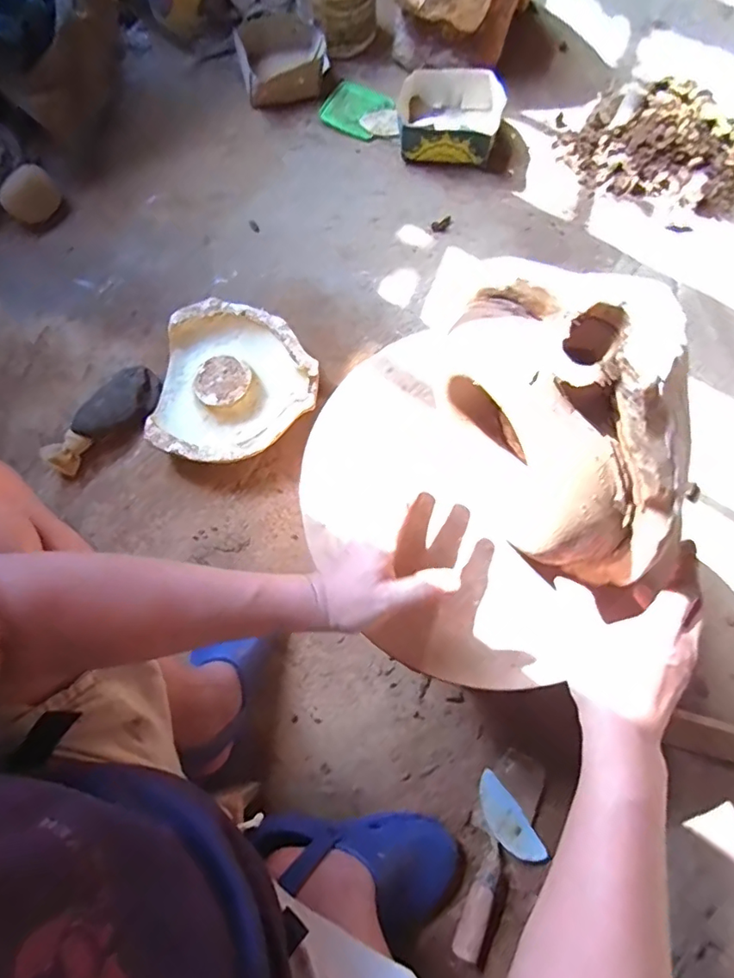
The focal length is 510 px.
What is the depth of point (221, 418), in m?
0.85
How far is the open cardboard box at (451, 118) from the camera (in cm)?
109.2
